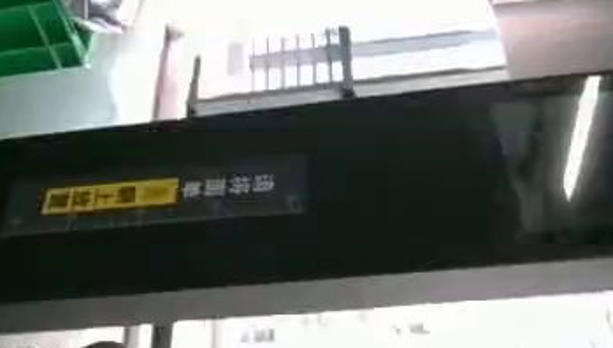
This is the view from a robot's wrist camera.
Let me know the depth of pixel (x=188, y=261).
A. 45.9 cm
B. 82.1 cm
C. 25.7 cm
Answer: A
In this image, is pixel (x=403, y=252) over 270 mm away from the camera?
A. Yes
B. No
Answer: A
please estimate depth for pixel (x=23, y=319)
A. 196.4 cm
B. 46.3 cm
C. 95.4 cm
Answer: B
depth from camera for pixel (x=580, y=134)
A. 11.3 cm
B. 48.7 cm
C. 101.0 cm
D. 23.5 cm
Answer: B
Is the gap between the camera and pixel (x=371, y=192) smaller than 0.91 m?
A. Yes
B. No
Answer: A
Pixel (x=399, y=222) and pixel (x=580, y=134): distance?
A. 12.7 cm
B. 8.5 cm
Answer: A
